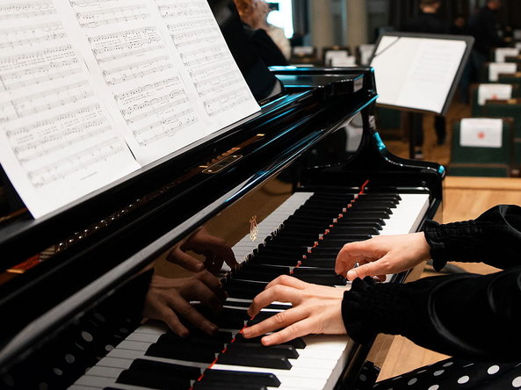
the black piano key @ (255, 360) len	3.3 inches
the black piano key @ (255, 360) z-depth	46.2 inches
